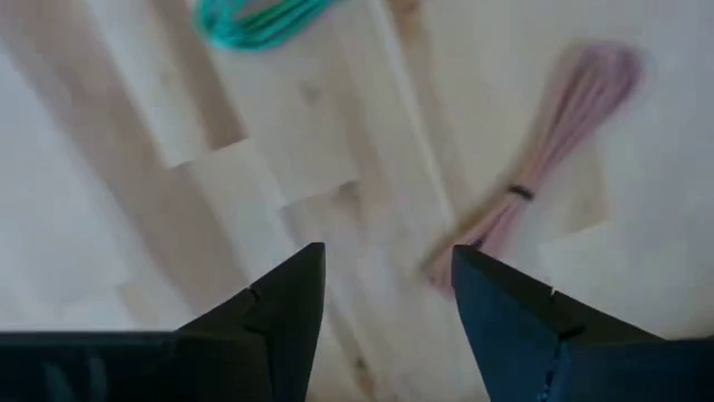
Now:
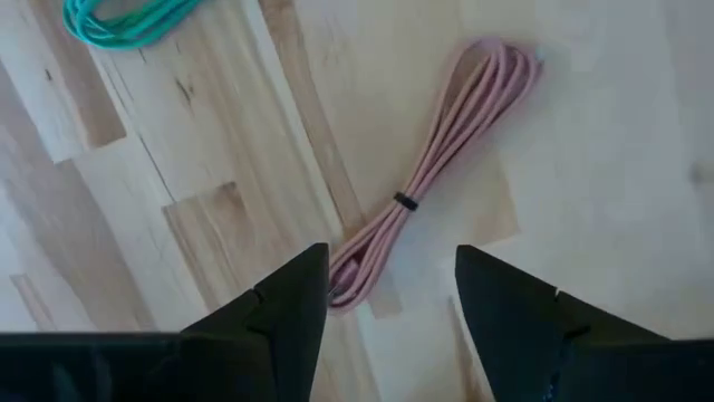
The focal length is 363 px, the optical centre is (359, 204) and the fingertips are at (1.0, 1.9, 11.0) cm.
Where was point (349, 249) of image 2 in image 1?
[470, 240]
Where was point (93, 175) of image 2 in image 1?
[209, 178]
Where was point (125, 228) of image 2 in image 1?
[240, 230]
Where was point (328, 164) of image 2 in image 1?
[445, 162]
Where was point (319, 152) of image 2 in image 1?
[438, 150]
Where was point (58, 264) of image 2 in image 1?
[168, 271]
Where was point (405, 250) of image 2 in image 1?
[517, 239]
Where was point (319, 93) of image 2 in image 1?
[440, 93]
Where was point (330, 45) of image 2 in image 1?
[454, 46]
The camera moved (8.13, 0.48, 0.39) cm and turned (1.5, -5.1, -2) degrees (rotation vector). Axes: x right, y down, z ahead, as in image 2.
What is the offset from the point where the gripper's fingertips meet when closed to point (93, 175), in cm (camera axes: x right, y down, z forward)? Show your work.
Match in image 1: (209, 178)
Lens distortion: small
With the camera's turn undone = (209, 178) rotated by (-1.5, 5.1, 2) degrees = (247, 184)
Shift in x = 247 - 93 = 154 px
Pixels from centre = 247 - 359 = -112 px
Depth = (focal length × move right - pixels from centre × move ahead) / shift = (363 × 8.13 - (-112) × 0.39) / 154 = (2951.19 - (-43.68)) / 154 = 2994.87 / 154 = 19.4 cm
Right of the camera ≈ -14.4 cm
Down from the camera ≈ -1.6 cm
Offset = (right, down, depth) - fingertips = (-14.4, -1.6, 19.4) - (1.0, 1.9, 11.0) = (-15.4, -3.5, 8.4) cm
Is that point where the fingertips would close? no
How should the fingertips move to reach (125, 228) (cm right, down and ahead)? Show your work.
Match in image 1: (240, 230)
Lens distortion: small
With the camera's turn undone = (240, 230) rotated by (-1.5, 5.1, 2) degrees = (274, 235)
Shift in x = 274 - 125 = 149 px
Pixels from centre = 274 - 359 = -85 px
Depth = (focal length × move right - pixels from centre × move ahead) / shift = (363 × 8.13 - (-85) × 0.39) / 149 = (2951.19 - (-33.15)) / 149 = 2984.34 / 149 = 20.0 cm
Right of the camera ≈ -13.1 cm
Down from the camera ≈ 1.3 cm
Offset = (right, down, depth) - fingertips = (-13.1, 1.3, 20.0) - (1.0, 1.9, 11.0) = (-14.1, -0.6, 9.0) cm
Is that point where the fingertips would close? no
